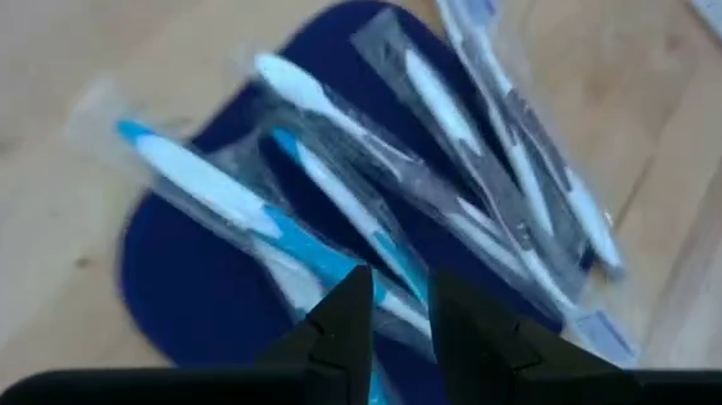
**Question:** How do the dark blue rounded mat @ <190, 267> and pixel <650, 308> compare, which is closer to the camera?
**Answer:** dark blue rounded mat @ <190, 267>

**Question:** Which is the closer of the two, pixel <685, 123> or pixel <364, 27>?
**Answer:** pixel <364, 27>

**Question:** Is pixel <345, 153> at less than 0.3 m from the camera? (Y/N)
**Answer:** Y

**Question:** Is it the case that pixel <352, 267> lies farther from the camera than pixel <598, 95>? (Y/N)
**Answer:** N

